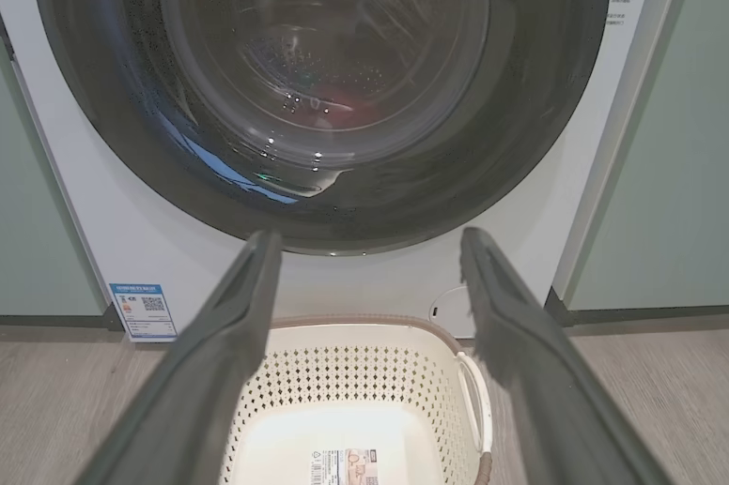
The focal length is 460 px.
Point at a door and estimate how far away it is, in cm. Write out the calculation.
Pixel: (553, 52)
Edge pixels: (56, 60), (595, 60)
Apparent size = 595 - 56 = 539 px
Real size ≈ 47.8 cm
Depth = focal length * real size / apparent size = 460 * 47.8 / 539 = 40.8 cm
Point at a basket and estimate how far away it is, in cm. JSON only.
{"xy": [461, 416], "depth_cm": 50.5}
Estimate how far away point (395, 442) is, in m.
0.580
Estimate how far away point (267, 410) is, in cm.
59.8
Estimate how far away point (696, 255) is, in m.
0.629
